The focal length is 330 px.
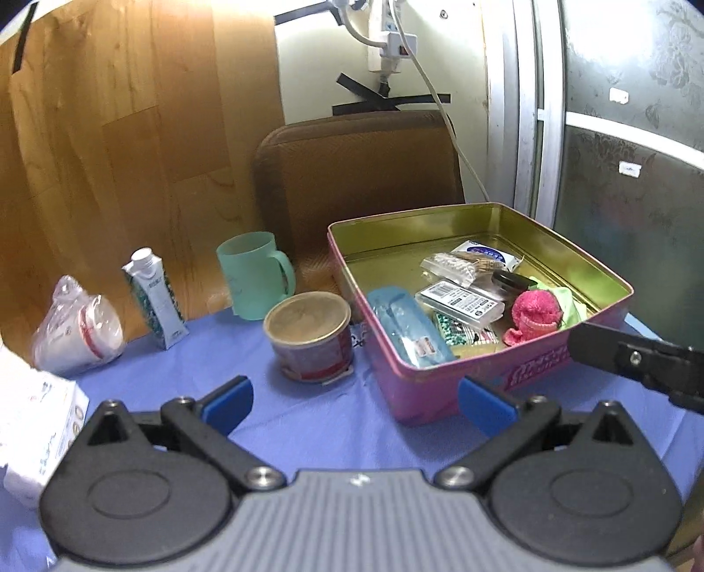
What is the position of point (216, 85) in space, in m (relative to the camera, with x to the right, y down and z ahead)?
(-0.193, -0.287, 0.339)

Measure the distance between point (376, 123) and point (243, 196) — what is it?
8.91 inches

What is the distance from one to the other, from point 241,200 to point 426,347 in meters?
0.335

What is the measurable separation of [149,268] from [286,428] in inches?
9.79

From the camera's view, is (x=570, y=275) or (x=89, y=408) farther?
(x=570, y=275)

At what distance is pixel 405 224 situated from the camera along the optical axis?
1.553 ft

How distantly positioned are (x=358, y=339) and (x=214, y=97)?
37.0 centimetres

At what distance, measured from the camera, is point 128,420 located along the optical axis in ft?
0.227

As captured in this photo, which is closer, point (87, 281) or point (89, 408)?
point (89, 408)

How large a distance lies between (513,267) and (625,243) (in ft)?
0.713

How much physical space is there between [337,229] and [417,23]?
39.7 centimetres

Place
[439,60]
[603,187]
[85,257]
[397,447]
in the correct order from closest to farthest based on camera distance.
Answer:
[397,447], [85,257], [603,187], [439,60]

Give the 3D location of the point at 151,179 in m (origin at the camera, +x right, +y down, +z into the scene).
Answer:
(-0.286, -0.163, 0.360)

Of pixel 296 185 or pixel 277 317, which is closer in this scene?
pixel 277 317

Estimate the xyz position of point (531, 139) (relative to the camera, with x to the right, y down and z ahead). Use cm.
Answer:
(32.9, -30.6, 51.1)

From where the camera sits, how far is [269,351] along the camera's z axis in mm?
348

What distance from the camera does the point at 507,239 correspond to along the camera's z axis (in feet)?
1.597

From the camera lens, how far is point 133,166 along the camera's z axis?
1.108ft

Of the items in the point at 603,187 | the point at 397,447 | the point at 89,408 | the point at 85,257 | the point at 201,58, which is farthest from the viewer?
the point at 603,187

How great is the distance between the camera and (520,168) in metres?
0.560

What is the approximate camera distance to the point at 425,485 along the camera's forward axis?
0.182 ft

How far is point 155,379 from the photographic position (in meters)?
0.315

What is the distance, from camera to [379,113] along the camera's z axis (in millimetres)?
444
